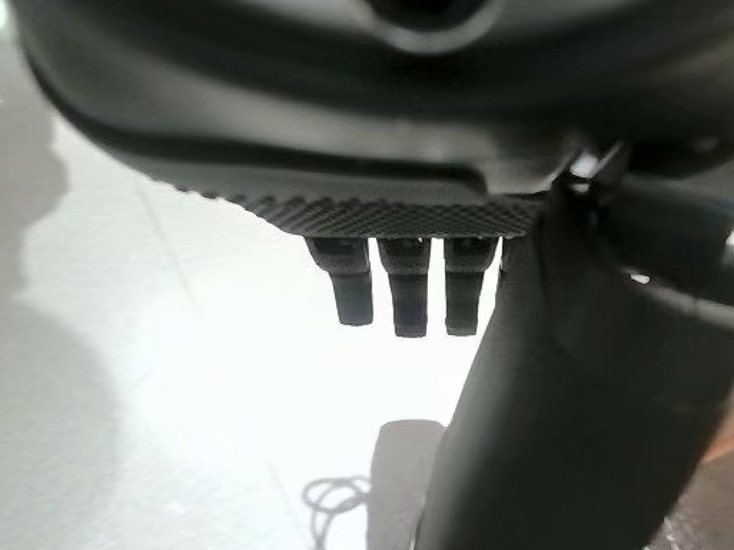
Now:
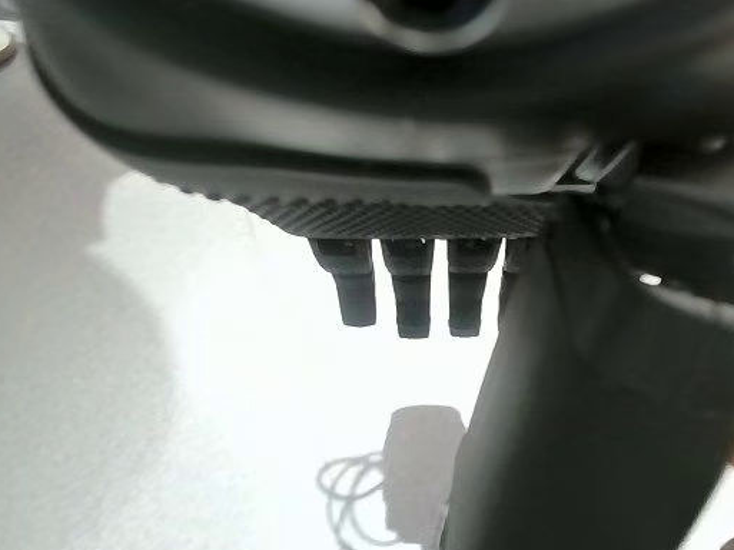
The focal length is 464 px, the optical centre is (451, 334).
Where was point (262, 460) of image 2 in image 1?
[215, 483]
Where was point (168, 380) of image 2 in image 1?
[110, 420]
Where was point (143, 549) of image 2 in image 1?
out of view
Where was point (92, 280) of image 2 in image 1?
[17, 331]
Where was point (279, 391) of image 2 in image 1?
[224, 416]
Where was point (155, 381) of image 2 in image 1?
[97, 423]
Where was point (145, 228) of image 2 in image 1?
[66, 274]
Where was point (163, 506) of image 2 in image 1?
[122, 541]
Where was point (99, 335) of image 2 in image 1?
[33, 386]
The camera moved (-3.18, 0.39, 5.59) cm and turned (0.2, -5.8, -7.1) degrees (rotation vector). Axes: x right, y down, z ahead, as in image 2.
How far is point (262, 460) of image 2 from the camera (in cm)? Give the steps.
Same point in image 1: (215, 483)
Lens distortion: small
Without the rotation = (215, 483) rotated by (-0.2, 5.8, 7.1) degrees = (255, 452)
Parallax in y = 452 - 460 = -8 px, too small to triangulate
Depth by eye ~ 55.6 cm
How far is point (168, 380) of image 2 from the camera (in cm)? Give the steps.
Same point in image 1: (110, 420)
Lens distortion: small
Without the rotation = (110, 420) rotated by (-0.2, 5.8, 7.1) degrees = (170, 379)
Parallax in x = 170 - 168 = 2 px, too small to triangulate
Depth by eye ~ 58.6 cm
